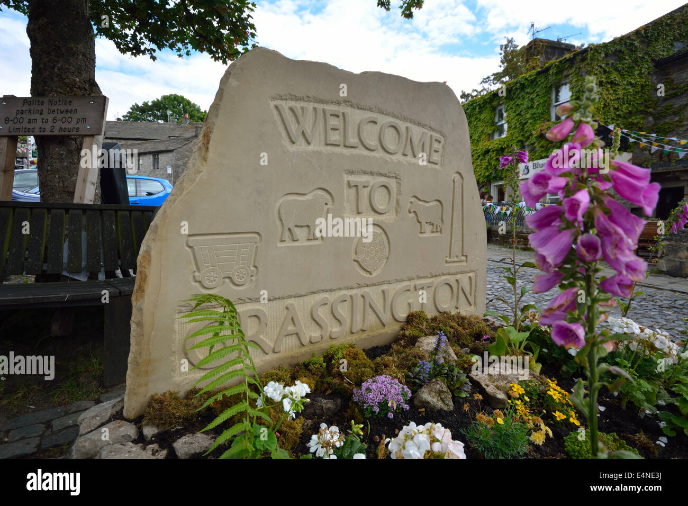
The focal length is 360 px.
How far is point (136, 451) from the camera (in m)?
1.79
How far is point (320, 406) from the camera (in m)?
2.17
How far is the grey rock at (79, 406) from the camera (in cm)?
287.5
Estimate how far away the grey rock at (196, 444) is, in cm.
181.8
